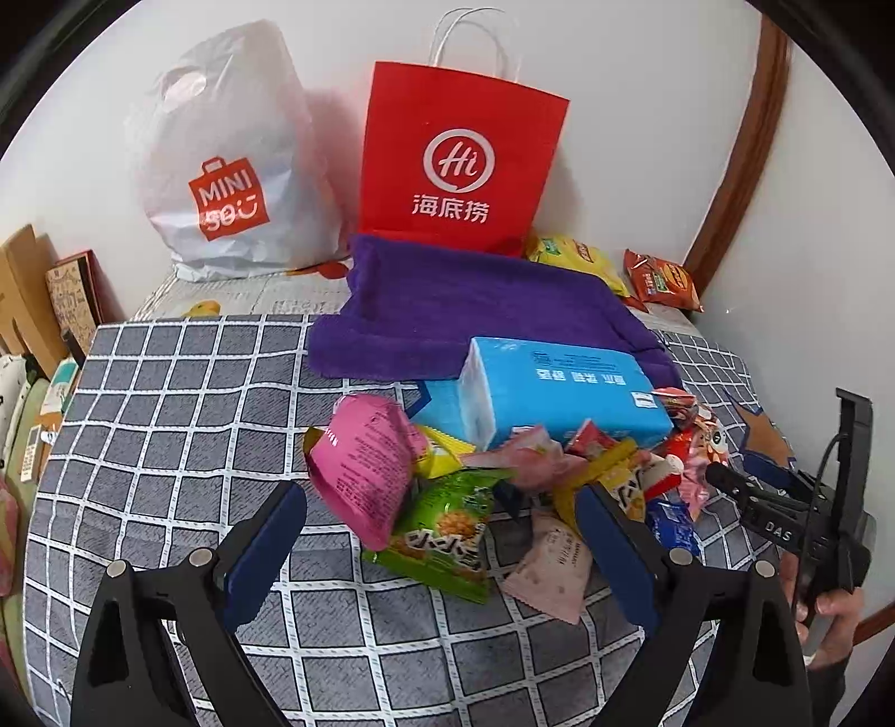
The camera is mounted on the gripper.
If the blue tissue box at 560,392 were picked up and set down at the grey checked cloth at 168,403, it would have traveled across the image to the left.
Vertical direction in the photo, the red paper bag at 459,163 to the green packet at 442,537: down.
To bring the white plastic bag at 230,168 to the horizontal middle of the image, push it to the right.
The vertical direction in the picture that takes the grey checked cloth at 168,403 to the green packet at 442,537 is down.
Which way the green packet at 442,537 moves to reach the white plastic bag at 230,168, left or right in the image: left.
